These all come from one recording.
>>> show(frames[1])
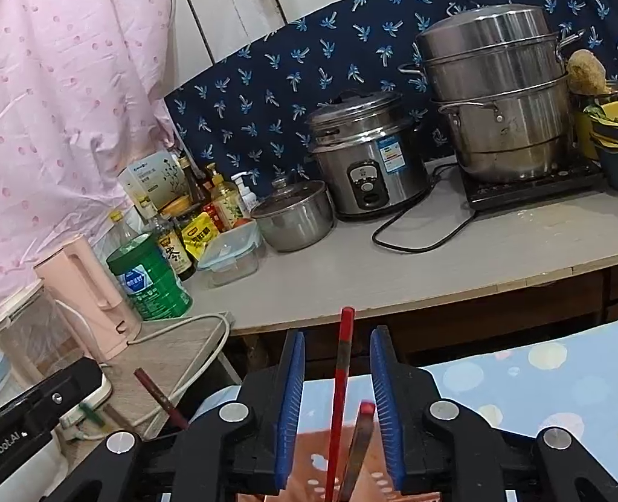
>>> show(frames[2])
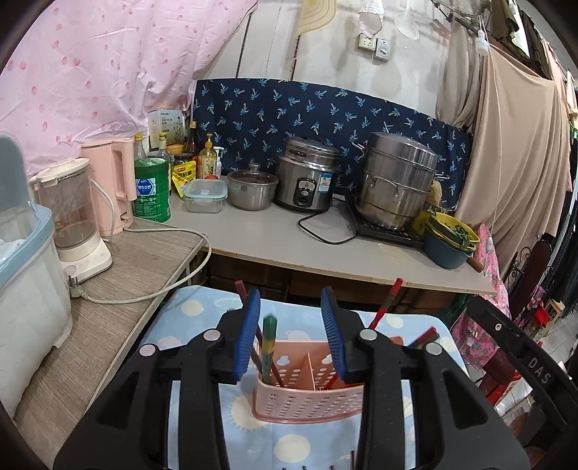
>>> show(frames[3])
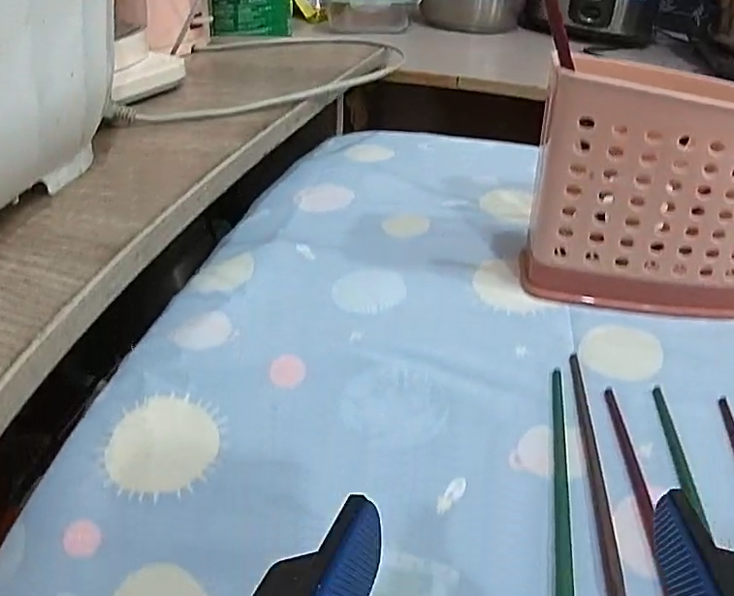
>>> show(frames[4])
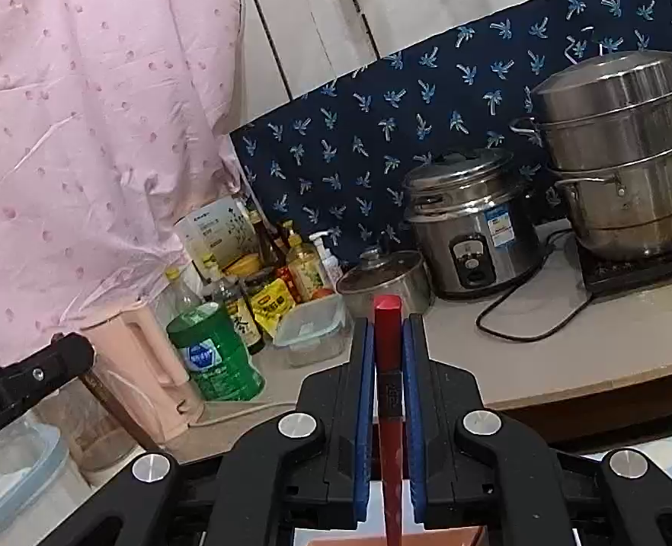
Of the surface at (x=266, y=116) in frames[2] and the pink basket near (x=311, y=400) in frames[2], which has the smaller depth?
The pink basket near (x=311, y=400) in frames[2]
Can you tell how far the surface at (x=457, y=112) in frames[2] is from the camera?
78.2 cm
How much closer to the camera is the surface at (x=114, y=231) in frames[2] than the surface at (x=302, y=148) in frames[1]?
66.7 cm
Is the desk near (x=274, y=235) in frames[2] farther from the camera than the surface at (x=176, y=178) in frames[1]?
No
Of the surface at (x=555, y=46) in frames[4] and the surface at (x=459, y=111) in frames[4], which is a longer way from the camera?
The surface at (x=459, y=111) in frames[4]
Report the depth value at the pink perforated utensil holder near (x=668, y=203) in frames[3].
31.3 cm
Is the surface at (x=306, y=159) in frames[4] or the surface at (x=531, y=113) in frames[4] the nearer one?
The surface at (x=531, y=113) in frames[4]
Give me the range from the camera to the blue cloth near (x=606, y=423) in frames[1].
24.6 cm
